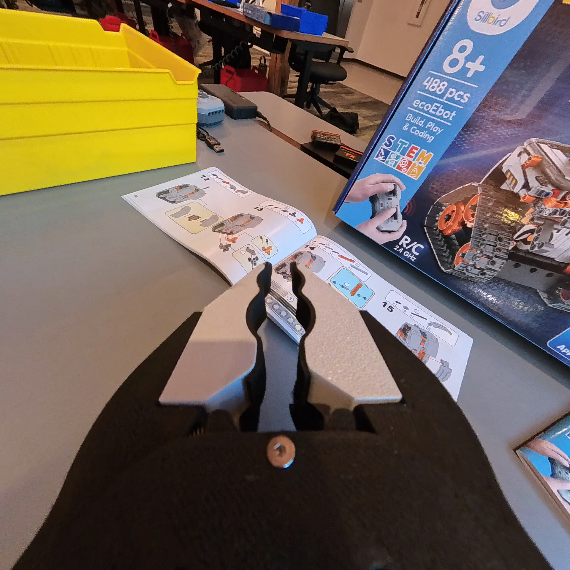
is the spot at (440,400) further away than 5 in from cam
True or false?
false

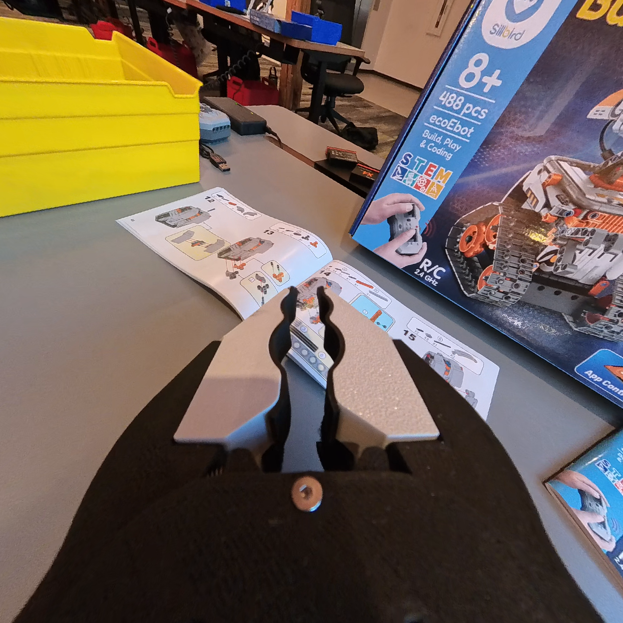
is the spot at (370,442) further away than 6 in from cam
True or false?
false

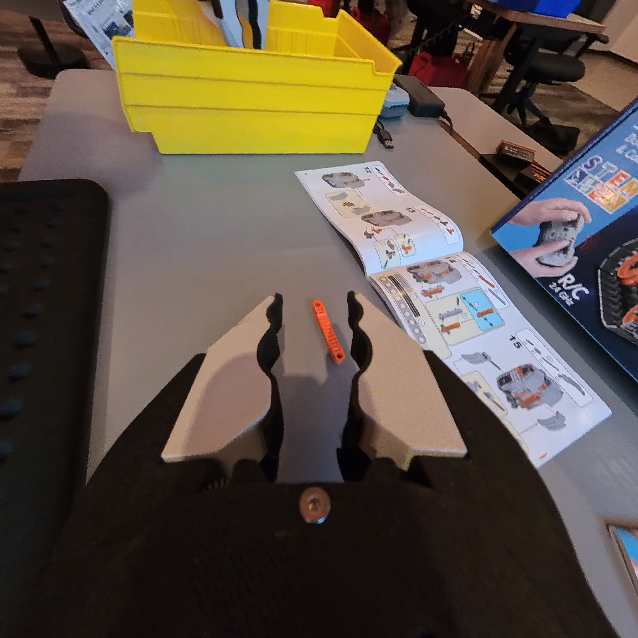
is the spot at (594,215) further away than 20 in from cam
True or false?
false

